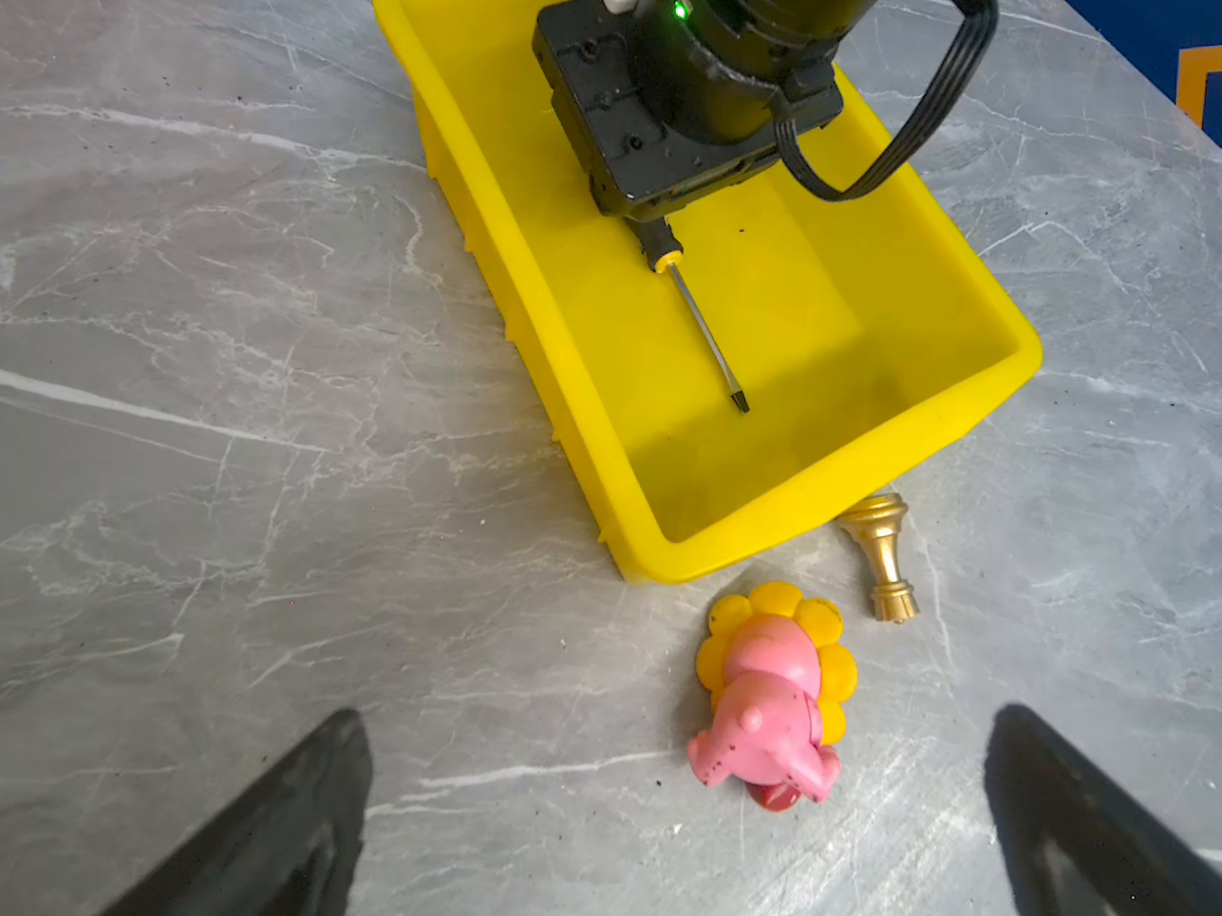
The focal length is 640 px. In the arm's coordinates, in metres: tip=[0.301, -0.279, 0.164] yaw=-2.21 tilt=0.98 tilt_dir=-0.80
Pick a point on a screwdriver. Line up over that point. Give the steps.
Screwdriver: at (659, 242)
Spot straight below the gripper: (582, 750)
Error right in the image ~ 0.019 m
Error up in the image ~ 0.194 m
Image right, in the arm's axes = (cos(yaw), sin(yaw)) = (cos(-2.21), sin(-2.21)) = (-0.597, -0.803)
Image up, in the arm's axes = (-sin(yaw), cos(yaw)) = (0.803, -0.597)
Move = error right * image right + error up * image up = 0.019 * (-0.597, -0.803) + 0.194 * (0.803, -0.597) = (0.144, -0.131) m
New position = tip + move = (0.301, -0.279) + (0.144, -0.131) = (0.445, -0.410) m
Distance to move = sqrt(0.144**2 + (-0.131)**2) = 0.195 m
Already lined up (within 0.02 m)? 0.195 >= 0.02, so no
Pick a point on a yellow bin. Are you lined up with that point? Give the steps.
Yellow bin: at (880, 345)
Spot straight below the gripper: (582, 750)
Error right in the image ~ 0.131 m
Error up in the image ~ 0.161 m
Image right, in the arm's axes = (cos(yaw), sin(yaw)) = (cos(-2.21), sin(-2.21)) = (-0.597, -0.803)
Image up, in the arm's axes = (-sin(yaw), cos(yaw)) = (0.803, -0.597)
Move = error right * image right + error up * image up = 0.131 * (-0.597, -0.803) + 0.161 * (0.803, -0.597) = (0.051, -0.201) m
New position = tip + move = (0.301, -0.279) + (0.051, -0.201) = (0.352, -0.480) m
Distance to move = sqrt(0.051**2 + (-0.201)**2) = 0.207 m
Lined up (within 0.02 m)? 0.207 >= 0.02, so no
